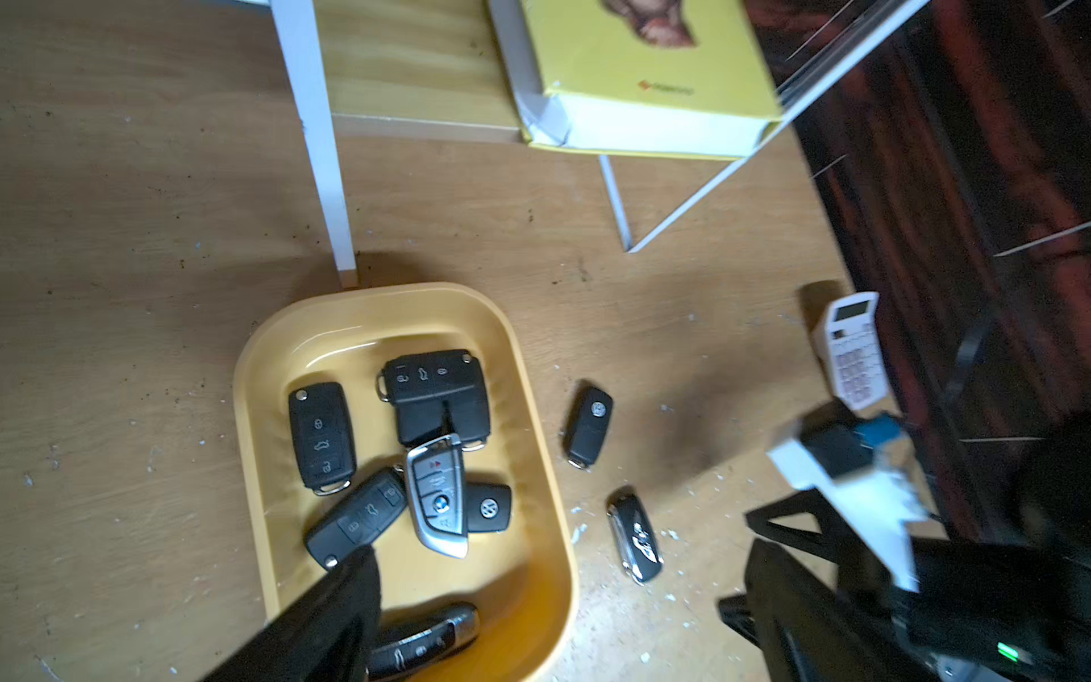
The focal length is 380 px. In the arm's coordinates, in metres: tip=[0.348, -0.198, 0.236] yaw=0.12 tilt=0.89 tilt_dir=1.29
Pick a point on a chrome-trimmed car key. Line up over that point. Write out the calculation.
Chrome-trimmed car key: at (433, 462)
Going straight down, the gripper lands at: (434, 512)
Gap right in the picture ≈ -0.003 m
Gap up in the picture ≈ 0.031 m
Picture right, in the arm's axes = (cos(yaw), sin(yaw)) = (cos(0.12), sin(0.12)) = (0.993, 0.120)
Picture up, in the arm's axes = (-sin(yaw), cos(yaw)) = (-0.120, 0.993)
Move = gap right × picture right + gap up × picture up = -0.003 × (0.993, 0.120) + 0.031 × (-0.120, 0.993) = (-0.007, 0.030) m
Goal = tip + move = (0.348, -0.198) + (-0.007, 0.030) = (0.341, -0.168) m
Length of the move = √((-0.007)² + 0.030²) = 0.031 m
Already lined up (within 0.02 m)? 0.031 ≥ 0.02, so no
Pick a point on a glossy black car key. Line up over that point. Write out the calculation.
Glossy black car key: at (585, 436)
Going straight down, the gripper lands at: (434, 512)
Gap right in the picture ≈ 0.126 m
Gap up in the picture ≈ 0.054 m
Picture right, in the arm's axes = (cos(yaw), sin(yaw)) = (cos(0.12), sin(0.12)) = (0.993, 0.120)
Picture up, in the arm's axes = (-sin(yaw), cos(yaw)) = (-0.120, 0.993)
Move = gap right × picture right + gap up × picture up = 0.126 × (0.993, 0.120) + 0.054 × (-0.120, 0.993) = (0.119, 0.069) m
Goal = tip + move = (0.348, -0.198) + (0.119, 0.069) = (0.467, -0.129) m
Length of the move = √(0.119² + 0.069²) = 0.138 m
Already lined up (within 0.02 m)? 0.138 ≥ 0.02, so no
